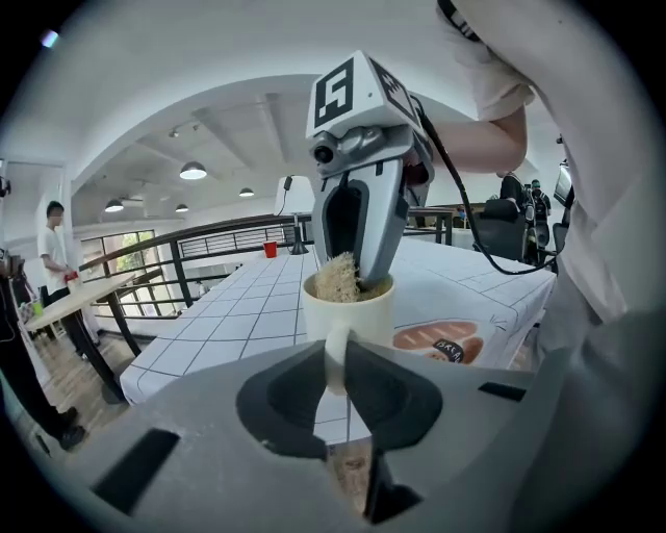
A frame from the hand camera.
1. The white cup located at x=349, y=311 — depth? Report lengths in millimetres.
Looks like 108 mm.
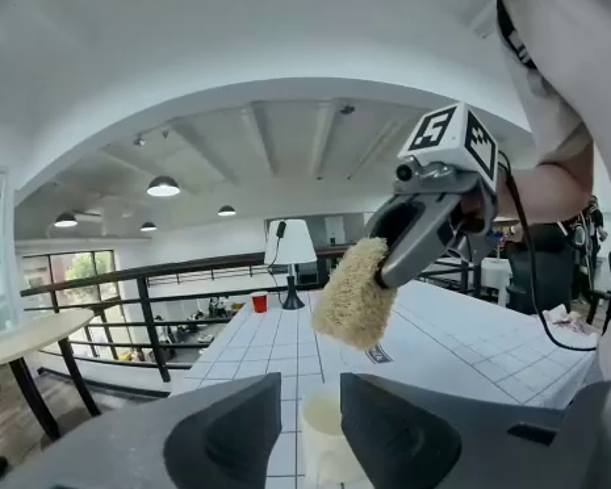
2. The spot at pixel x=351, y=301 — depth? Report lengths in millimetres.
Looks like 148 mm.
